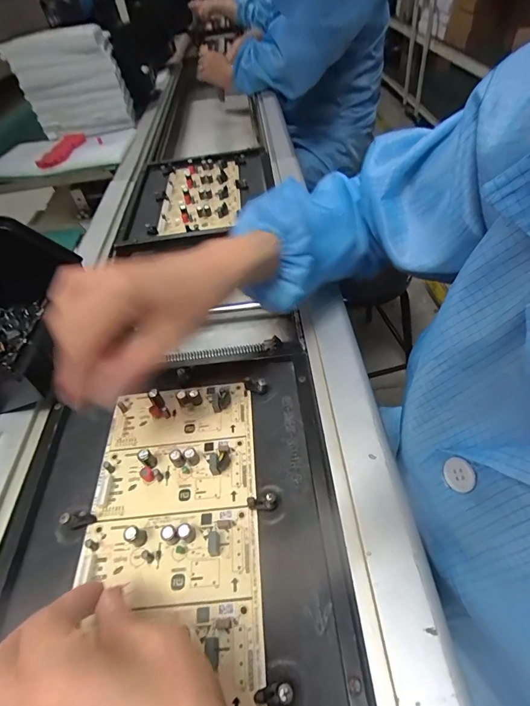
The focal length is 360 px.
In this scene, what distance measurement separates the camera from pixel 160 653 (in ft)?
0.51

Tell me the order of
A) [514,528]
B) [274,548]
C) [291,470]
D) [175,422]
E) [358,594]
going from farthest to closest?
[175,422] > [291,470] > [274,548] > [358,594] > [514,528]

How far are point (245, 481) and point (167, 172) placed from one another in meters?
0.61

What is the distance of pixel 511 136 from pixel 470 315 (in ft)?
0.34

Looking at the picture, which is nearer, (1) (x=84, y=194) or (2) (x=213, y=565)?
(2) (x=213, y=565)

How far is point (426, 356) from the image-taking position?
24.4 centimetres

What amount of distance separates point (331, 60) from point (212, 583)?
1228mm

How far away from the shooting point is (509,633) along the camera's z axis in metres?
0.19

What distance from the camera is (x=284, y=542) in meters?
0.25

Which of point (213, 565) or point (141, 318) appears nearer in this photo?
point (141, 318)

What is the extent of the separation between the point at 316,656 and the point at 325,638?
0.01 m

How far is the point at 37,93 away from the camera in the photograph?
2.602 ft

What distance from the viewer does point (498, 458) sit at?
0.18 meters

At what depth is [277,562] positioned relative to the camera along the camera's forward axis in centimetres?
24.2

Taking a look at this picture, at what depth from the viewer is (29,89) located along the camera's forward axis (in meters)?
0.78

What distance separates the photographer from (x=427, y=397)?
0.25 meters

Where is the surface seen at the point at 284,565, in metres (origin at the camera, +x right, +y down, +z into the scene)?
(0.013, 0.142, 0.241)

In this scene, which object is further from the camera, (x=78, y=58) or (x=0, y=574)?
(x=78, y=58)

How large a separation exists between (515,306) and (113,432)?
0.31m

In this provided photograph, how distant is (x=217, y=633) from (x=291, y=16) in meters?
1.28

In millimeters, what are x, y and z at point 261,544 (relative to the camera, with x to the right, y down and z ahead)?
(-2, 133, 250)

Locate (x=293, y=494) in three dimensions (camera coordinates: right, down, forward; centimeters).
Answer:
(2.1, 10.6, 27.1)

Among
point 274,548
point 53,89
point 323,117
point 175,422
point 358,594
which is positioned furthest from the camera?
point 323,117
